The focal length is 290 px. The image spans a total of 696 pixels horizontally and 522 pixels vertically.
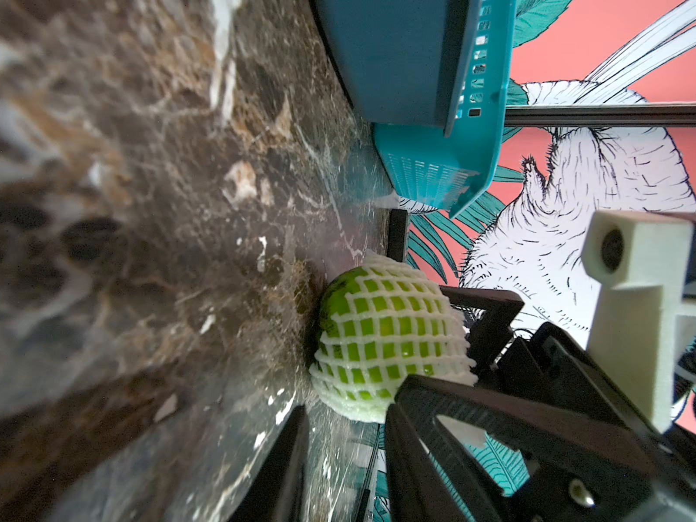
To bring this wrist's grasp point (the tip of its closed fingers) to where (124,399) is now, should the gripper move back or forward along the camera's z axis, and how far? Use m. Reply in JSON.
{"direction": "back", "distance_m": 0.038}

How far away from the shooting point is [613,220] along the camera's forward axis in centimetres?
13.6

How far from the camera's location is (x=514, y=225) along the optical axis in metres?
0.69

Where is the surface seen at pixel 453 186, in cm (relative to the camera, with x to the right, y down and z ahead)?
(11.3, -7.6, 31.6)

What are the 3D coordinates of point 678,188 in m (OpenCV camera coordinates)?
(0.706, -0.146, 0.629)

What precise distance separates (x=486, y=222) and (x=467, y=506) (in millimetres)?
681

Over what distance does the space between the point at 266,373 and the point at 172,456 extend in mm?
46

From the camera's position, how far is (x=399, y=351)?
0.453 ft

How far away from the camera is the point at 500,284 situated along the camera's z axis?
689 mm

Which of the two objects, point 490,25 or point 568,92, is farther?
point 568,92

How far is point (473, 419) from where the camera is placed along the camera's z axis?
114 millimetres

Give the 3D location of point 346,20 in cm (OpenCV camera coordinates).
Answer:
(-0.1, -9.4, 11.9)

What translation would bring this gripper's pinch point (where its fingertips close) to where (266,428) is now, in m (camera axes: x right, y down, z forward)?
(-0.033, 0.017, 0.027)

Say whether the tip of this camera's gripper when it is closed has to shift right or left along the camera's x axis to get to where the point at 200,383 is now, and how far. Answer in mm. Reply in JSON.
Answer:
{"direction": "left", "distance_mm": 40}

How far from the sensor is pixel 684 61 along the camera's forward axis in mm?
530

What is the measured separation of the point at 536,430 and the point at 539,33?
0.65 meters

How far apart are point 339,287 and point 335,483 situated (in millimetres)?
210

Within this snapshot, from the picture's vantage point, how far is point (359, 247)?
275 millimetres

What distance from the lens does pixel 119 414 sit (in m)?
0.06

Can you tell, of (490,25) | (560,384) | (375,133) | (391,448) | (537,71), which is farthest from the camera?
(537,71)

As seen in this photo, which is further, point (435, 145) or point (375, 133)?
point (375, 133)

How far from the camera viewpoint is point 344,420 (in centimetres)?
28.4

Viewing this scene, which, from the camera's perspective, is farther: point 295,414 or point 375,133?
point 375,133

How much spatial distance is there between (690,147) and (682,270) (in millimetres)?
829

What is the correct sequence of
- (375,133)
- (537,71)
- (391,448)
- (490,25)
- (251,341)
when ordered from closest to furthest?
(391,448)
(251,341)
(490,25)
(375,133)
(537,71)

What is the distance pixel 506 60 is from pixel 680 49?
0.59 metres

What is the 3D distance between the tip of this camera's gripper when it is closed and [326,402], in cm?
7.1
